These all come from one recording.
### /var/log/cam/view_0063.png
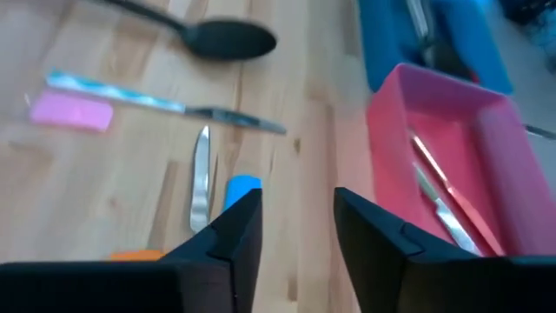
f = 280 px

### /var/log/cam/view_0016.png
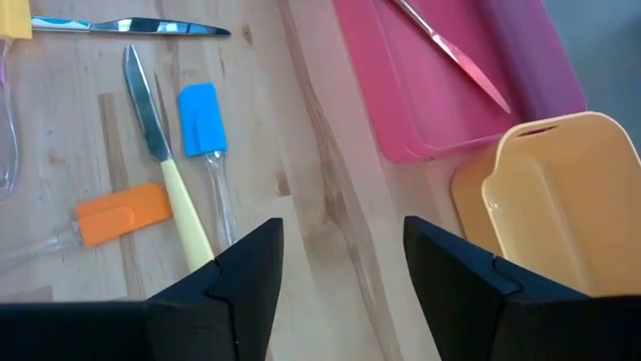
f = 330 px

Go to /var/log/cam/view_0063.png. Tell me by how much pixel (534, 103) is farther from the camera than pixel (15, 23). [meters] 1.912 meters
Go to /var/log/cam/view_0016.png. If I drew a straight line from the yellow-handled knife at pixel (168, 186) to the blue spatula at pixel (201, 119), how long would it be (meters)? 0.059 meters
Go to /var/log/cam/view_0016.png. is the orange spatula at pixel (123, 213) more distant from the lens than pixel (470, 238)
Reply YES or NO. NO
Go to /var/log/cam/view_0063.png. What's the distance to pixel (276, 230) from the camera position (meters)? 0.265 meters
